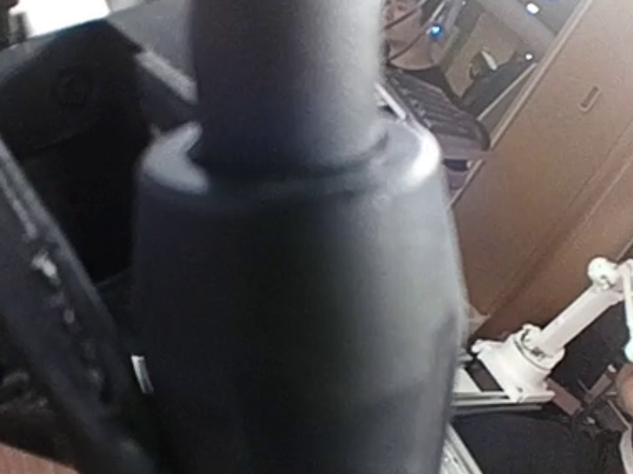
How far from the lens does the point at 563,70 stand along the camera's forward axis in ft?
7.71

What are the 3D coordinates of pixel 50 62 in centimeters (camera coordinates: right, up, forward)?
(-4.6, 3.1, 8.8)

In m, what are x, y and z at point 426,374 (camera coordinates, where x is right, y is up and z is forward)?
(0.009, -0.012, 0.046)

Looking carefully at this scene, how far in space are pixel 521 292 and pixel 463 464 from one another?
6.295 ft

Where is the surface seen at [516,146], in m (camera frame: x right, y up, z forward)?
(0.936, 0.441, 2.521)

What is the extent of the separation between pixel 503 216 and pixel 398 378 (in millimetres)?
2678

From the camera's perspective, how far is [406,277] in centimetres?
4.4

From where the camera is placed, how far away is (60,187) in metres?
0.10

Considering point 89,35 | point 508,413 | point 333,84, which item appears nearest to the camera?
point 333,84

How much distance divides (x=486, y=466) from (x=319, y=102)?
0.89 metres

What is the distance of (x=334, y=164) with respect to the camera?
4.1 centimetres

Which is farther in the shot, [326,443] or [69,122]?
[69,122]

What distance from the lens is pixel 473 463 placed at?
79.1 centimetres

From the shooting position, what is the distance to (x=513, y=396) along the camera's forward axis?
0.96 m

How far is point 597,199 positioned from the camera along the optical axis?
7.456 ft

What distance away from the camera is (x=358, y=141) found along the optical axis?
0.136ft

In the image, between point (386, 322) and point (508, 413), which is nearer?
point (386, 322)

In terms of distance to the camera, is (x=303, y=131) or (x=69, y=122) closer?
(x=303, y=131)

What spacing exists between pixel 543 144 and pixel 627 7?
2.480 ft

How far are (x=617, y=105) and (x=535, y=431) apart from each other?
179.1 centimetres

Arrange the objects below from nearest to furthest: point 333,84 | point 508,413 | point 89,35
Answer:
point 333,84, point 89,35, point 508,413

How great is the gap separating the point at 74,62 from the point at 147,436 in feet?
0.22

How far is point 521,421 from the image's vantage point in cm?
97.3
